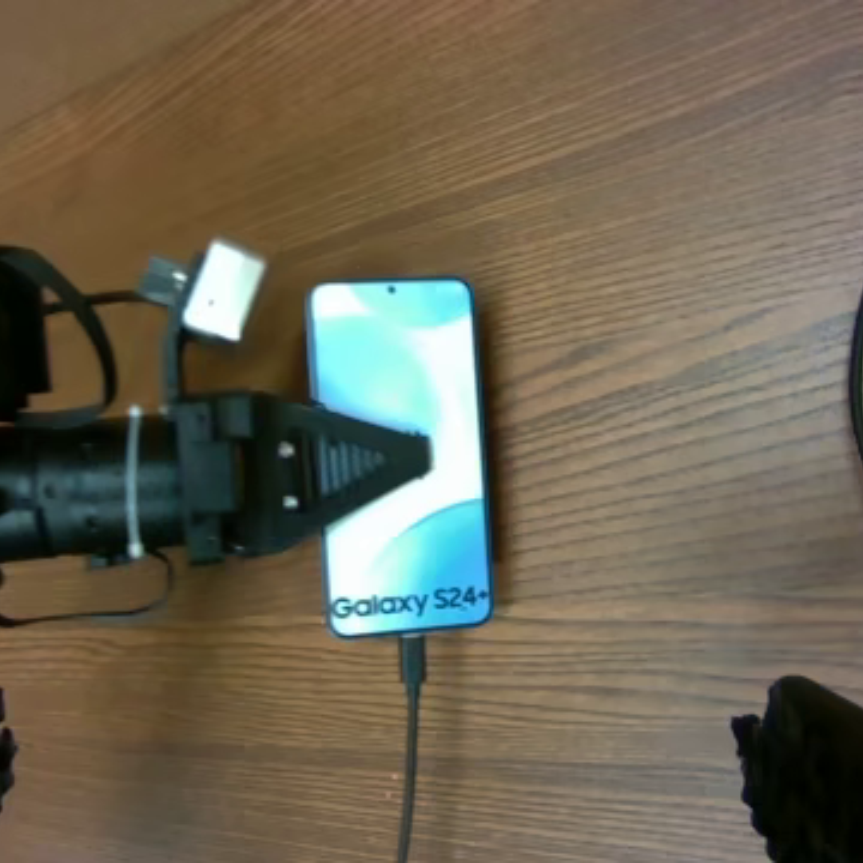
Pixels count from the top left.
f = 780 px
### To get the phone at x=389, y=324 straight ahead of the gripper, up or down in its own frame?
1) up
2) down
2)

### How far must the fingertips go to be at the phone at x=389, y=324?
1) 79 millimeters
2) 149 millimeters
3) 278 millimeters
3)

